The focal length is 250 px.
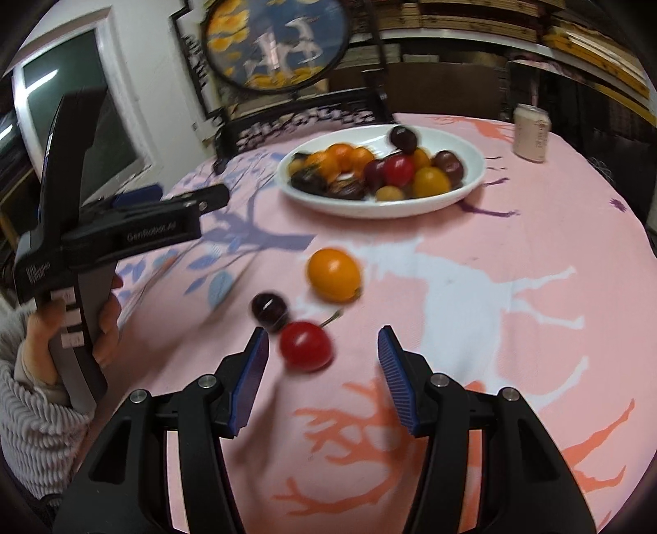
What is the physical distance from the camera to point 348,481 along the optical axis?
0.091 m

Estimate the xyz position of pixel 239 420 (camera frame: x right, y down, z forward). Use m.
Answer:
(-0.028, 0.050, 0.068)

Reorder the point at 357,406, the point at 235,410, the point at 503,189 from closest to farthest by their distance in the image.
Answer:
the point at 235,410, the point at 357,406, the point at 503,189

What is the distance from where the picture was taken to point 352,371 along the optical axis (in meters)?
0.137

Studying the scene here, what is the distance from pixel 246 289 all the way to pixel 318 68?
0.456 m

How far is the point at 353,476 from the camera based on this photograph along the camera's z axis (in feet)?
0.303

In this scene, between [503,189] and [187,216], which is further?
[503,189]

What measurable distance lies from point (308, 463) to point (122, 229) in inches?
5.90

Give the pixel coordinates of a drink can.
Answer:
[532,132]

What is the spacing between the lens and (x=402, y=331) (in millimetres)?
150

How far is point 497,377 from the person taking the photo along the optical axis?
0.362ft

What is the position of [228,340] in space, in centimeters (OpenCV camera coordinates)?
(-7.1, 5.3, 17.1)

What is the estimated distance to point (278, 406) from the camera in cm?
12.9

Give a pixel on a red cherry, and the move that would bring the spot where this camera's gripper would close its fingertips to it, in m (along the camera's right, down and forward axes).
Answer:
(306, 346), offset (-0.011, 0.006, 0.002)

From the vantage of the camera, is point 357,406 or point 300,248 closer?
point 357,406

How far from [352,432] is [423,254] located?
0.464ft

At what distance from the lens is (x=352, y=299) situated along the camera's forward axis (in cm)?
17.7

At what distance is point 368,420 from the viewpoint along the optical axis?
114mm

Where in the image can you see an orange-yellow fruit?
(335, 274)

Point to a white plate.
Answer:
(468,181)

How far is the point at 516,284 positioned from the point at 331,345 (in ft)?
0.467

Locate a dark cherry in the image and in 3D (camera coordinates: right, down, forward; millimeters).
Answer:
[269,308], at (-36, 26, 157)
